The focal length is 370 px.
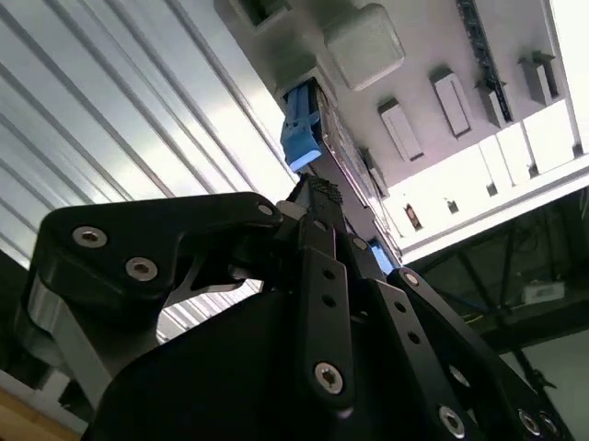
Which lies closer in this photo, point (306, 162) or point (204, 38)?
point (306, 162)

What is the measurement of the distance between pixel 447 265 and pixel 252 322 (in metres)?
1.459

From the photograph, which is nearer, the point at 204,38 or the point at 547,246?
the point at 204,38

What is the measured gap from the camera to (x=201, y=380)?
6.1cm

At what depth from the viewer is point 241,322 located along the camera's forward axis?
0.254ft

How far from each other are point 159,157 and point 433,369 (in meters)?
0.331

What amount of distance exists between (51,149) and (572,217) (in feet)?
5.330

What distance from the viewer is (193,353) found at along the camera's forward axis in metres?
0.066

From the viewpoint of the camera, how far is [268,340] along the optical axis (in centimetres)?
7.6

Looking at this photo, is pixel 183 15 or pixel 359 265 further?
pixel 183 15

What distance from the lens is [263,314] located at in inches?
3.23

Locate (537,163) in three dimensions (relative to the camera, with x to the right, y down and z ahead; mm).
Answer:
(233, -52, 345)

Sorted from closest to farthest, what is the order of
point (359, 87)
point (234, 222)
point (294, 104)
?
point (234, 222) < point (359, 87) < point (294, 104)

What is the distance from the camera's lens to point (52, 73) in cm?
31.2

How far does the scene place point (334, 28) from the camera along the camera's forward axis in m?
0.165

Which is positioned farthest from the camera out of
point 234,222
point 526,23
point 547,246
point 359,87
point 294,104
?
point 547,246

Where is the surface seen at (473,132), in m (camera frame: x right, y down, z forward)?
(0.158, -0.075, 0.317)

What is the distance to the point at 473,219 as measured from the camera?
1.259ft

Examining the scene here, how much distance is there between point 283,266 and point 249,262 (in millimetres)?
10

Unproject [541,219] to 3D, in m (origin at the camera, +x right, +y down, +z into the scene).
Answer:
(0.928, 0.001, 1.348)

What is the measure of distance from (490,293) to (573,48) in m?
1.382

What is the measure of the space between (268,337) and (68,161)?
1.191ft

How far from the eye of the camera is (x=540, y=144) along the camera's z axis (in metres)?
0.334
